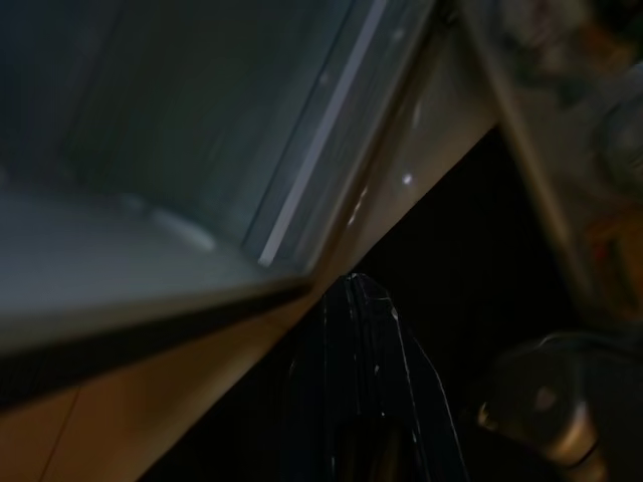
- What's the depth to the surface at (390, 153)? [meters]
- 0.637 m
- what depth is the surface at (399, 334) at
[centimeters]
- 7.7 cm
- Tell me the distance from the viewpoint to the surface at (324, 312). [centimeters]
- 8.9 cm
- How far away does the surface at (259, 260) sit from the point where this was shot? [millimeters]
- 372 mm
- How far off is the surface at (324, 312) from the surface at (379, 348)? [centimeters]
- 1.8 cm
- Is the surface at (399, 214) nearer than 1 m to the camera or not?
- Yes
